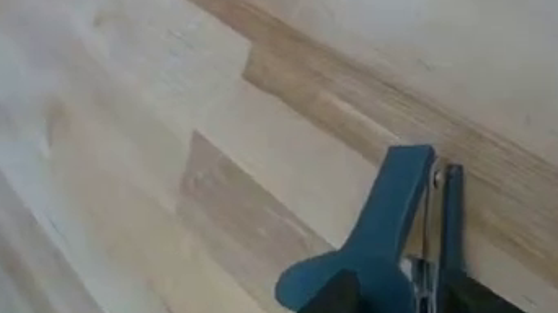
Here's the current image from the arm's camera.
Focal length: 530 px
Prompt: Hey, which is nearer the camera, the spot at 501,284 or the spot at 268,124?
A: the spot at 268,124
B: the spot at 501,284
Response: B

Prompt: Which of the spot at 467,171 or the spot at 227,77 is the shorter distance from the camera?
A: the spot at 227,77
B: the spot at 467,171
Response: B

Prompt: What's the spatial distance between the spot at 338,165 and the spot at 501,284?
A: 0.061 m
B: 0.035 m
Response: A

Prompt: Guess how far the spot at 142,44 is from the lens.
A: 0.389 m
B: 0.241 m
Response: B

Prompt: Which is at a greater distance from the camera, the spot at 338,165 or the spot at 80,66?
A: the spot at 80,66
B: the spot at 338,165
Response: A

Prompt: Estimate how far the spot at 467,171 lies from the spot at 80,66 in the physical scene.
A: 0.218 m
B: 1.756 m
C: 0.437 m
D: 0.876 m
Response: A

